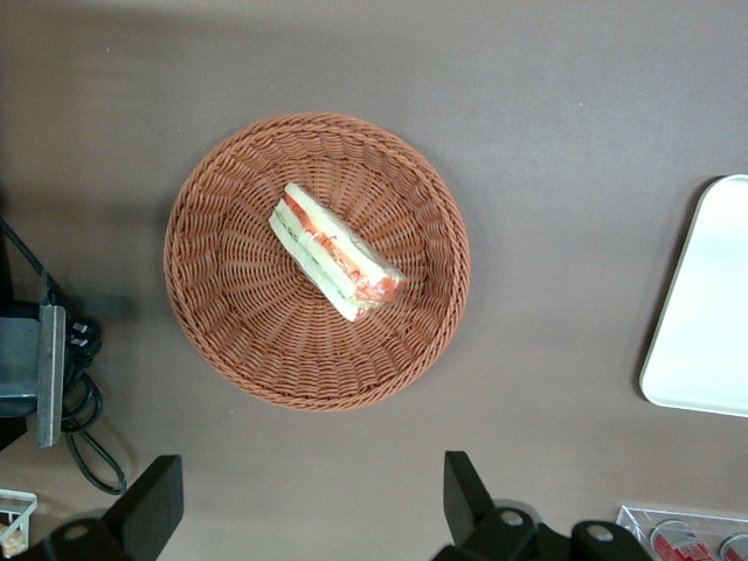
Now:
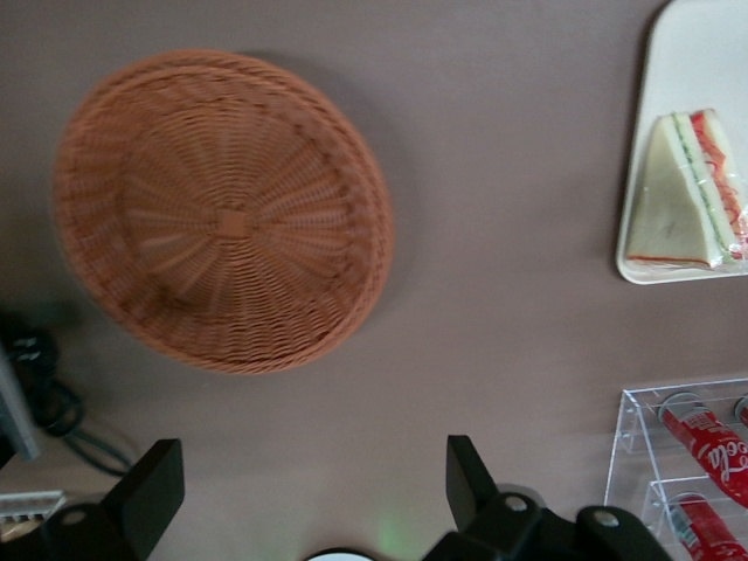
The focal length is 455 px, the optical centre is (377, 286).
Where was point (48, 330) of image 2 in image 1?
[99, 322]
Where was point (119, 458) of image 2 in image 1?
[115, 470]
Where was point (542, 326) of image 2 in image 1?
[562, 425]
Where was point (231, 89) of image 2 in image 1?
[362, 154]
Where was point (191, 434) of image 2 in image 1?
[198, 459]
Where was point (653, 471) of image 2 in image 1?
out of view
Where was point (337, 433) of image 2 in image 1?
[342, 490]
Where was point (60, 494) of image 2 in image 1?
[33, 498]
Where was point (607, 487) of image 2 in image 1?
out of view
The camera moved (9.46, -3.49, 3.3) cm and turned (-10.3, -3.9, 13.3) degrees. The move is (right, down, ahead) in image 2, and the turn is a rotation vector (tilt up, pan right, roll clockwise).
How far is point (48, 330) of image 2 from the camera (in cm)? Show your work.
In image 1: (99, 322)
Lens distortion: small
Corrected for the turn = (99, 322) rotated by (10.3, 3.9, -13.3) degrees = (148, 298)
Disparity in x = 148 - 48 = 100 px
Pixels from centre = 148 - 377 = -229 px
Depth = (focal length * move right - pixels from centre * move ahead) / disparity = (455 * 9.46 - (-229) * 3.3) / 100 = (4304.3 - (-755.7)) / 100 = 5060 / 100 = 50.6 cm
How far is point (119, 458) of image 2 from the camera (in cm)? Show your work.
In image 1: (115, 470)
Lens distortion: small
Corrected for the turn = (115, 470) rotated by (10.3, 3.9, -13.3) degrees = (204, 423)
Disparity in x = 204 - 119 = 85 px
Pixels from centre = 204 - 377 = -173 px
Depth = (focal length * move right - pixels from centre * move ahead) / disparity = (455 * 9.46 - (-173) * 3.3) / 85 = (4304.3 - (-570.9)) / 85 = 4875.2 / 85 = 57.4 cm
